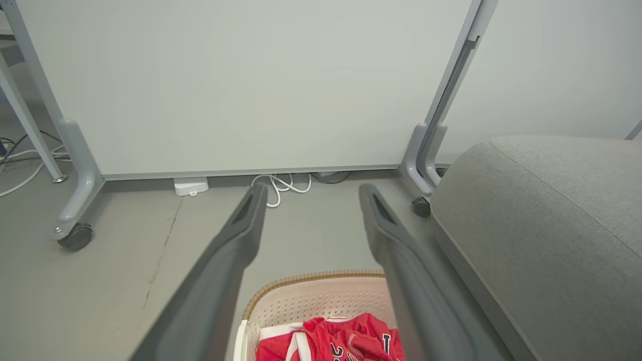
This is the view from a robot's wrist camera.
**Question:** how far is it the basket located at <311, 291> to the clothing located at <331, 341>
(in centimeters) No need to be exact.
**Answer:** 8 cm

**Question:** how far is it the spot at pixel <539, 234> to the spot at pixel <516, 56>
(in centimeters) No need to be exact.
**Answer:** 59 cm

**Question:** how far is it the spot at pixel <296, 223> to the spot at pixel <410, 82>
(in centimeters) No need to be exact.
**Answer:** 51 cm

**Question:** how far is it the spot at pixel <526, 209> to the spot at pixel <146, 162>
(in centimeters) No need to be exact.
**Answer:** 86 cm

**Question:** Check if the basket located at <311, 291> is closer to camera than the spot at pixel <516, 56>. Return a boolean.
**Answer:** True

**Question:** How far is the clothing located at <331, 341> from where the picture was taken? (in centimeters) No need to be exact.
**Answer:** 37 cm

